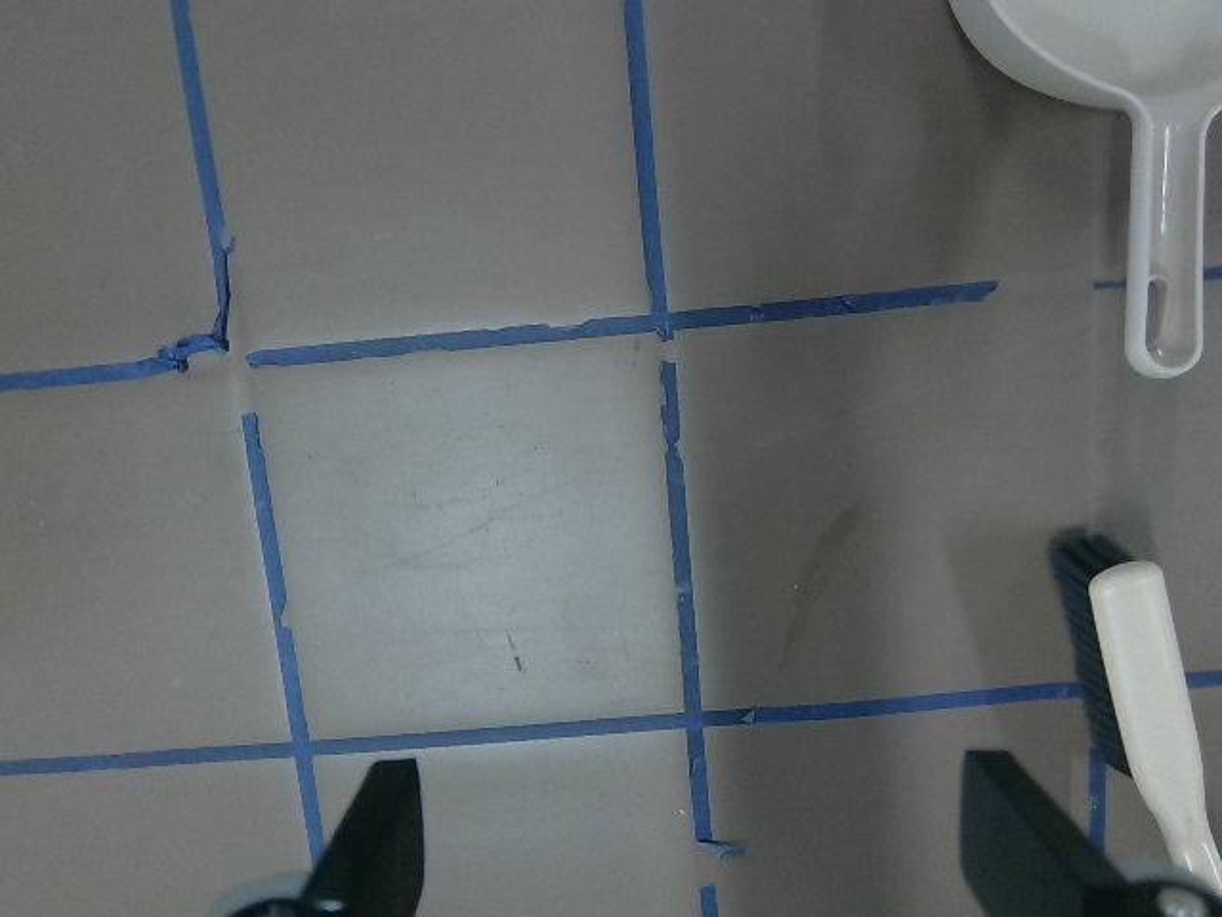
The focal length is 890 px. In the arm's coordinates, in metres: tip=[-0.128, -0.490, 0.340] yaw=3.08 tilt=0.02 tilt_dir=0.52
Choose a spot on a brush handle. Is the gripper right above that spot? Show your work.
Brush handle: at (1135, 625)
Going straight down, the gripper lands at: (653, 486)
Error right in the picture ~ 0.247 m
Error up in the picture ~ -0.069 m
Picture right, in the arm's axes = (cos(yaw), sin(yaw)) = (cos(3.08), sin(3.08)) = (-0.998, 0.062)
Picture up, in the arm's axes = (-sin(yaw), cos(yaw)) = (-0.062, -0.998)
Move = error right * picture right + error up * picture up = 0.247 * (-0.998, 0.062) + (-0.069) * (-0.062, -0.998) = (-0.242, 0.084) m
Target = tip + move = (-0.128, -0.490) + (-0.242, 0.084) = (-0.370, -0.406) m
Distance to move = sqrt((-0.242)**2 + 0.084**2) = 0.256 m
Lined up (within 0.02 m)? 0.256 >= 0.02, so no
